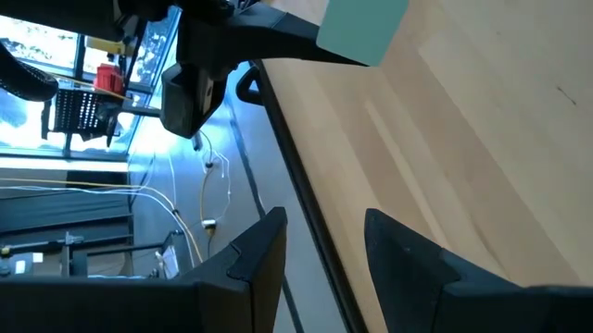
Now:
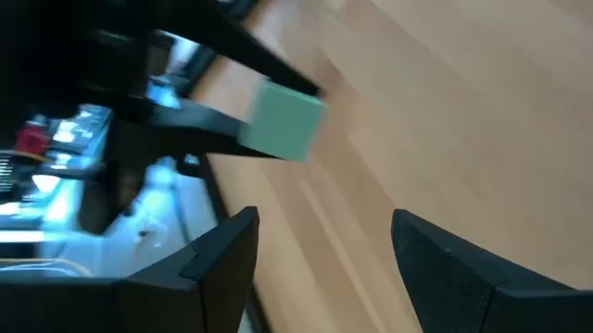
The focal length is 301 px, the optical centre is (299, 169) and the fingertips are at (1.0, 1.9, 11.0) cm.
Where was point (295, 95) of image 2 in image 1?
out of view
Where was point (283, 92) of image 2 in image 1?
out of view
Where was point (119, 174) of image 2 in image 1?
[198, 78]
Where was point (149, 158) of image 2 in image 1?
[226, 62]
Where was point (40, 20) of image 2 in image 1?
out of view
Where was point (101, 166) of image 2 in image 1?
[180, 69]
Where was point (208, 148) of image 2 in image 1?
[282, 52]
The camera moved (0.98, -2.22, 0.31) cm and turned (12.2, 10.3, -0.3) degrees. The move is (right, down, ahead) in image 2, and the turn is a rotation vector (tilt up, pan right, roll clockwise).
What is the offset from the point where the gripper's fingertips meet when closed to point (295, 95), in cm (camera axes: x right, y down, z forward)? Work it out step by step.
In image 1: out of view, so can't triangulate
Depth ≈ 14.8 cm
Right of the camera = (x - centre x) · depth / focal length = (295 - 299) · 14.8 / 301 = -0.2 cm
Down from the camera = (y - centre y) · depth / focal length = (95 - 169) · 14.8 / 301 = -3.6 cm
Offset = (right, down, depth) - fingertips = (-0.2, -3.6, 14.8) - (1.0, 1.9, 11.0) = (-1.2, -5.5, 3.8) cm
If I closed now, would that point be between the fingertips? no
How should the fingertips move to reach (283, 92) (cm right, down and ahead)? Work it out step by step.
In image 1: out of view, so can't triangulate
Depth ≈ 14.7 cm
Right of the camera = (x - centre x) · depth / focal length = (283 - 299) · 14.7 / 301 = -0.8 cm
Down from the camera = (y - centre y) · depth / focal length = (92 - 169) · 14.7 / 301 = -3.8 cm
Offset = (right, down, depth) - fingertips = (-0.8, -3.8, 14.7) - (1.0, 1.9, 11.0) = (-1.8, -5.7, 3.7) cm
If I closed now, would that point be between the fingertips? no
